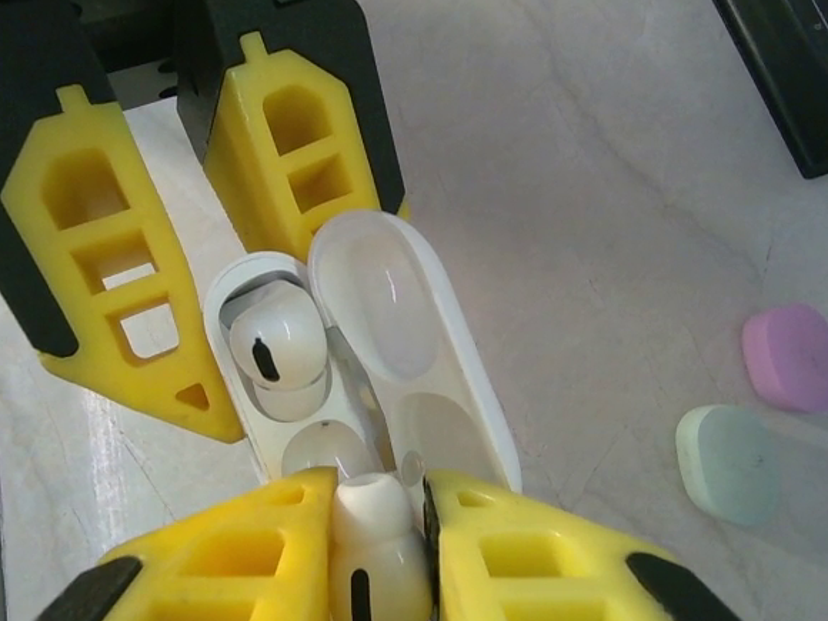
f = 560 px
> If a spotlight crossed the photo starting at the right edge, would it light the mint case at (730, 464) before or after lighting the centre?
Before.
> Would the centre of the photo get closer to the mint case at (730, 464) if the mint case at (730, 464) were nudged slightly leftward?
Yes.
